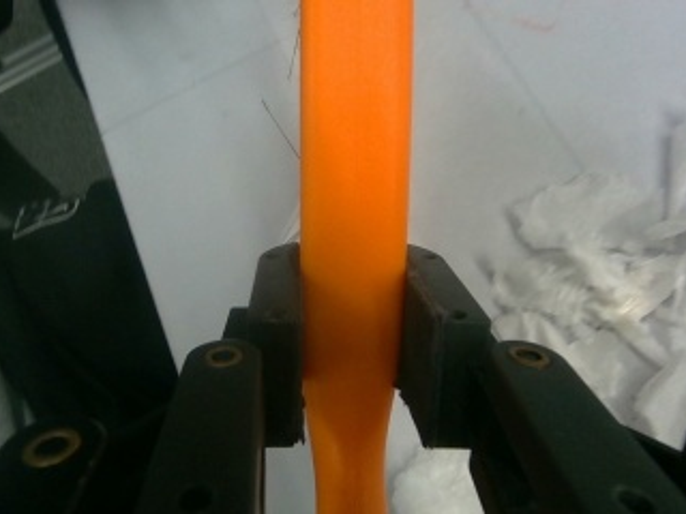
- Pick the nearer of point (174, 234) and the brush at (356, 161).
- The brush at (356, 161).
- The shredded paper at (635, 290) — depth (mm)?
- It's 193 mm away.
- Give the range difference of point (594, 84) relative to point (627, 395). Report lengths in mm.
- I'd say 31 mm.
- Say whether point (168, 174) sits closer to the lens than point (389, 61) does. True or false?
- false
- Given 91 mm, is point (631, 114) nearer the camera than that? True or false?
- false
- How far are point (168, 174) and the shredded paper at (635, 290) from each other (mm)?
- About 214 mm apart.
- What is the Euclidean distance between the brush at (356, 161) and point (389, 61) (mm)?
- The distance is about 19 mm.
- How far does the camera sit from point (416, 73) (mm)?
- That's 227 mm.
